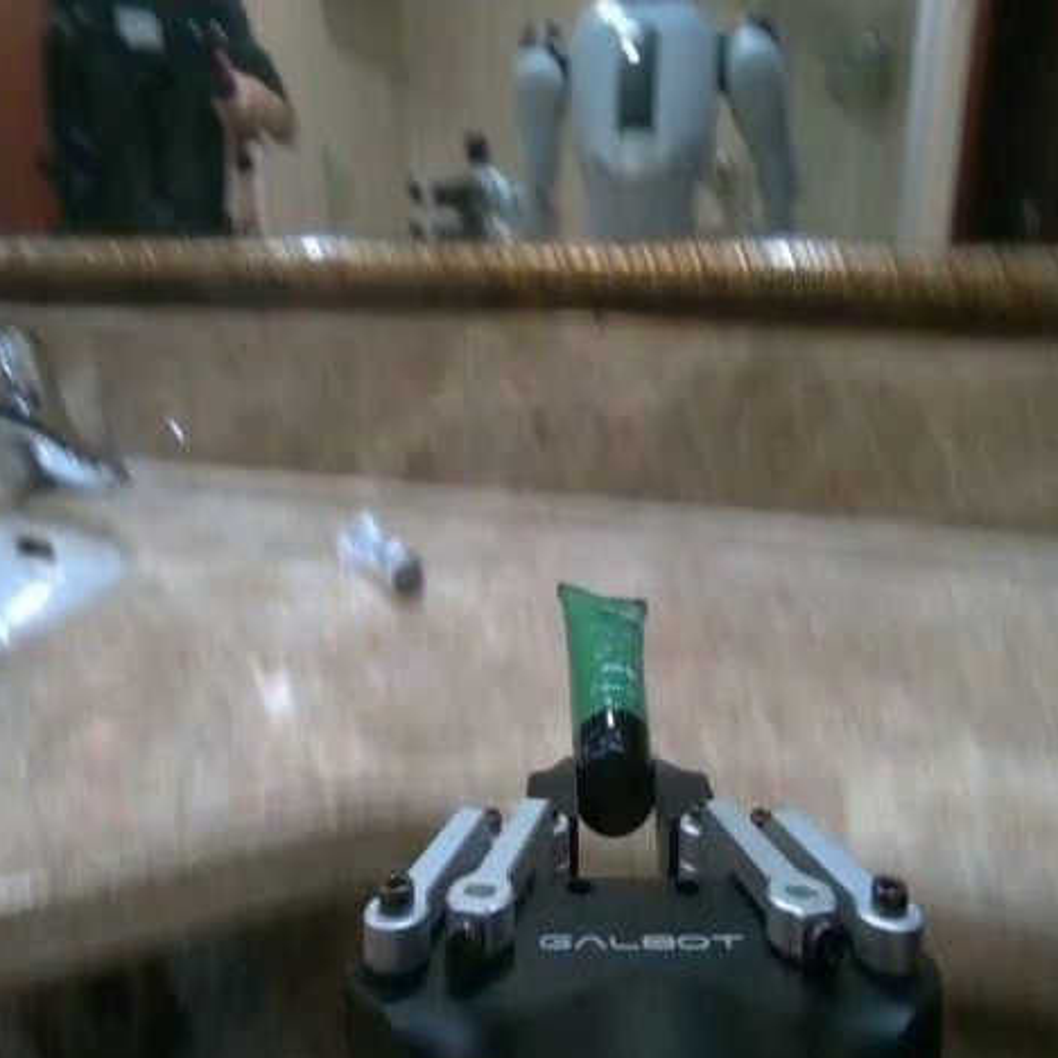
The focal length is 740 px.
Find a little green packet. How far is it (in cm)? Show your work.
Position in the image: (604, 656)
Edge pixels: (573, 711), (645, 704)
Span in pixels = √((645 - 573)² + (711 - 704)²) = 72 px
True span ≈ 2.2 cm
Depth = focal length · true span / span in pixels = 740 · 2.2 / 72 = 22.6 cm
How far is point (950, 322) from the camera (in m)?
0.59
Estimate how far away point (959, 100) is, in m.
1.43
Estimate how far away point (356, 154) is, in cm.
253.3
